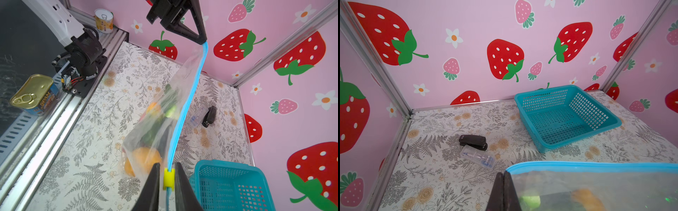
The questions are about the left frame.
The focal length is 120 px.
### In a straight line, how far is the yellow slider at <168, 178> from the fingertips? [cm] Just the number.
1.0

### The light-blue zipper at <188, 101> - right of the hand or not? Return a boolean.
True

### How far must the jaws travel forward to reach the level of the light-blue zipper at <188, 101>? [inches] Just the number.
1.9

